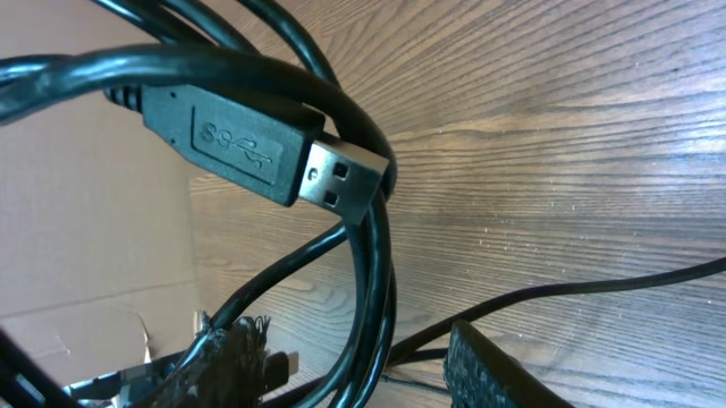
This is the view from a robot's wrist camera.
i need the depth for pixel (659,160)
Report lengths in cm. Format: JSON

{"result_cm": 20.0}

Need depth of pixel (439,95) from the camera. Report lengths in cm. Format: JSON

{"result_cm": 30.2}

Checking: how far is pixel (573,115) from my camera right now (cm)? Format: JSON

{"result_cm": 22.9}

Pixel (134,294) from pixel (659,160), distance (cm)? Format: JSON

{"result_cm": 85.7}

